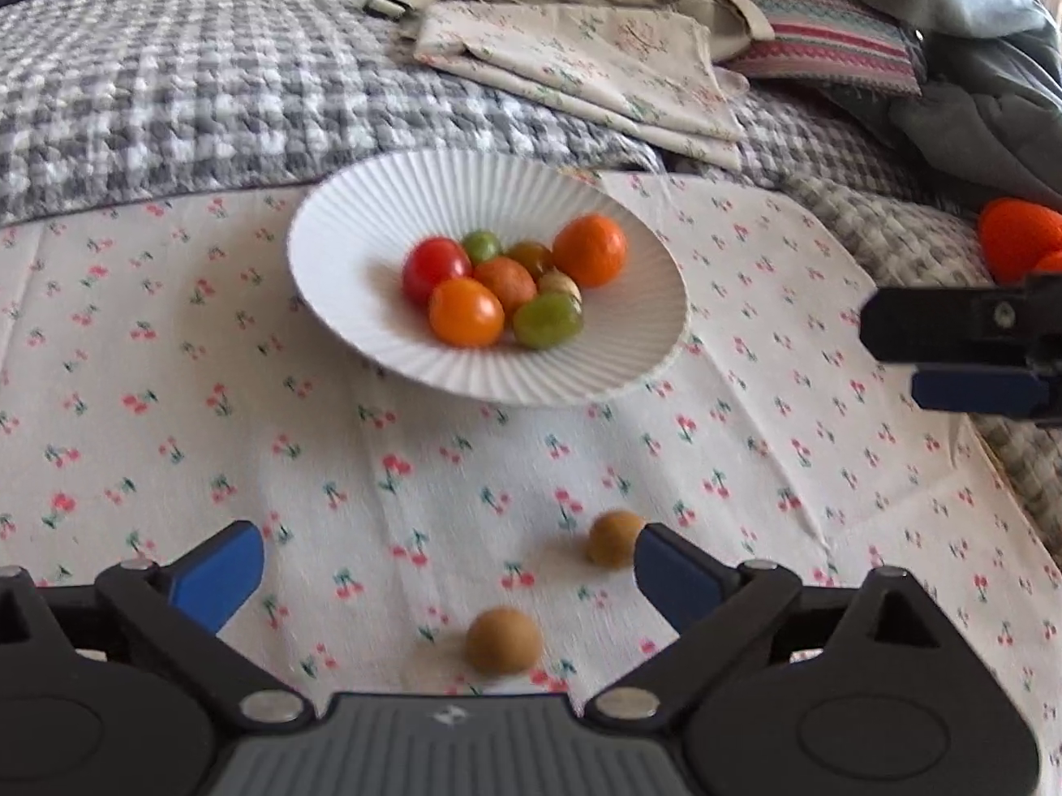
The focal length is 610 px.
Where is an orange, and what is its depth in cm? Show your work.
Location: (589, 249)
Edges: (564, 228), (620, 272)
Size in the image = √((620 - 564)² + (272 - 228)²) = 71 px
Physical size ≈ 3.9 cm
Depth = focal length × physical size / size in the image = 610 × 3.9 / 71 = 33.5 cm
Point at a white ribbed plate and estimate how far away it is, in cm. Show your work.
Location: (355, 230)
Edges: (289, 230), (686, 322)
Size in the image = √((686 - 289)² + (322 - 230)²) = 408 px
Physical size ≈ 21.3 cm
Depth = focal length × physical size / size in the image = 610 × 21.3 / 408 = 31.8 cm
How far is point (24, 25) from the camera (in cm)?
49.1
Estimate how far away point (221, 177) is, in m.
0.370
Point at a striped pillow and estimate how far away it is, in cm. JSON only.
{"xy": [828, 36], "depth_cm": 51.8}
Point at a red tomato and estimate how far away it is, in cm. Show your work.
Location: (436, 260)
Edges: (403, 289), (461, 246)
Size in the image = √((461 - 403)² + (289 - 246)²) = 72 px
Physical size ≈ 3.8 cm
Depth = focal length × physical size / size in the image = 610 × 3.8 / 72 = 32.2 cm
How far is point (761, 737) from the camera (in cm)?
5.0
